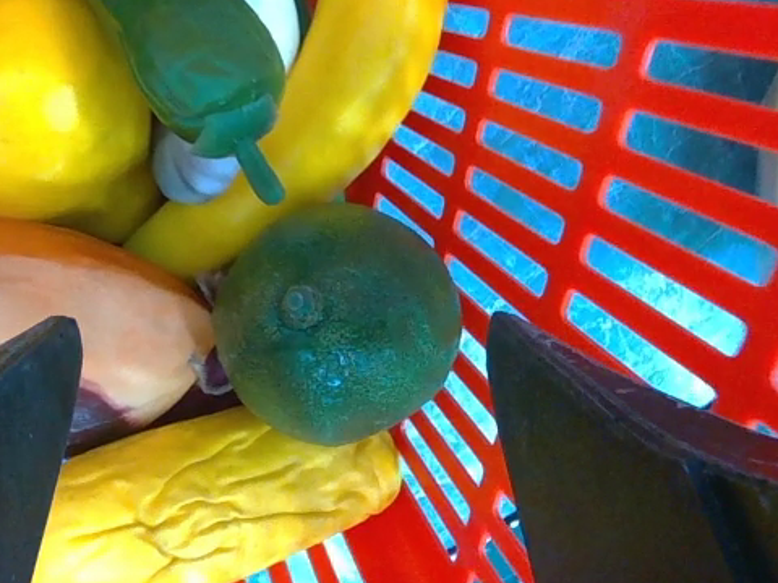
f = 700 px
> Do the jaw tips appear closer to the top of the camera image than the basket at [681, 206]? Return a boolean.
False.
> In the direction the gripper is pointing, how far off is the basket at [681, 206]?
0.014 m.
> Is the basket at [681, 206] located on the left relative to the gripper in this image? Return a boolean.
False
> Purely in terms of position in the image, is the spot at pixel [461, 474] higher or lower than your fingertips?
Lower.
